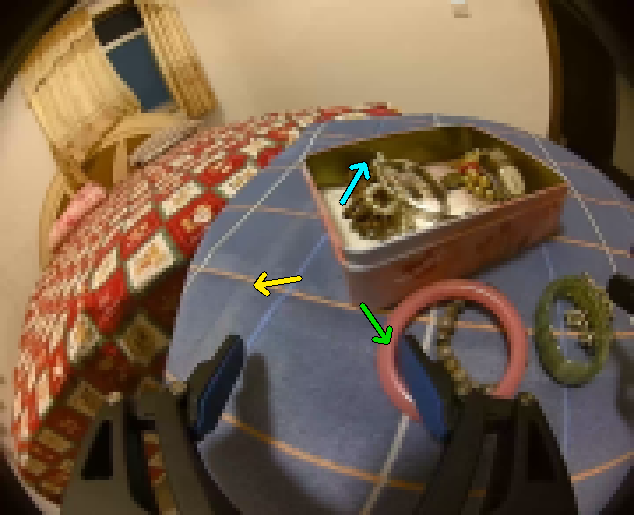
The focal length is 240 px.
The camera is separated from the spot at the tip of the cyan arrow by 230 millimeters.
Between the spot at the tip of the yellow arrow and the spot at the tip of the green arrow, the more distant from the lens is the spot at the tip of the yellow arrow.
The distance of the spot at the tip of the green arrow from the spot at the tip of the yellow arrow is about 99 millimeters.
